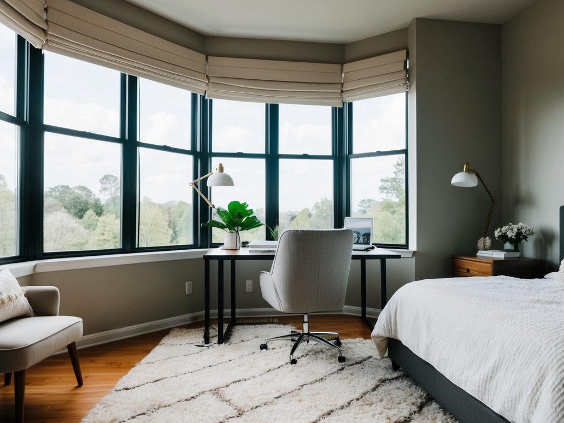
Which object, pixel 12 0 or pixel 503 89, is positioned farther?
pixel 503 89

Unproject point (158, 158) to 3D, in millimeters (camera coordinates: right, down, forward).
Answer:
(-1124, -483, 3543)

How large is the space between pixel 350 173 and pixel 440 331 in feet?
8.12

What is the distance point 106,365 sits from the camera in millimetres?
2531

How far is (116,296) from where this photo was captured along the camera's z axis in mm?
3072

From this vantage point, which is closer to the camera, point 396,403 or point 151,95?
point 396,403

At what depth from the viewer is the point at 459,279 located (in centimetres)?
225

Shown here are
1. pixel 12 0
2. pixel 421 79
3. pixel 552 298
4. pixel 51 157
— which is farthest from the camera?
pixel 421 79

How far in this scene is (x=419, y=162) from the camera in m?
3.47

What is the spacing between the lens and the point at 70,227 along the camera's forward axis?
2.95 metres

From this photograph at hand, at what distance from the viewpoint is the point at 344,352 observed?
2.71 m

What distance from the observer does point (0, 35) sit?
8.32ft

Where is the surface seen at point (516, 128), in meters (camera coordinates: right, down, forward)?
(2.05, -0.72, 3.43)

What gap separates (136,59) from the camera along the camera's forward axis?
3209 millimetres

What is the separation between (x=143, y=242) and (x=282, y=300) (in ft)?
4.96

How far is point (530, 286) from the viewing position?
207cm

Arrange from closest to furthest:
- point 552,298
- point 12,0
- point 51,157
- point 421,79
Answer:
point 552,298
point 12,0
point 51,157
point 421,79

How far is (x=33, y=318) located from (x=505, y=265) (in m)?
3.16

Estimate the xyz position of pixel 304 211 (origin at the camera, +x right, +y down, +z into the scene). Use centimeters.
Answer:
(23, 0, 400)

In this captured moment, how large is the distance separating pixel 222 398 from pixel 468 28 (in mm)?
3654

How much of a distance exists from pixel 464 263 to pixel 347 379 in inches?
62.7

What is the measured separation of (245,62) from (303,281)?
2.31 m

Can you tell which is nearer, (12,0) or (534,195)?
(12,0)
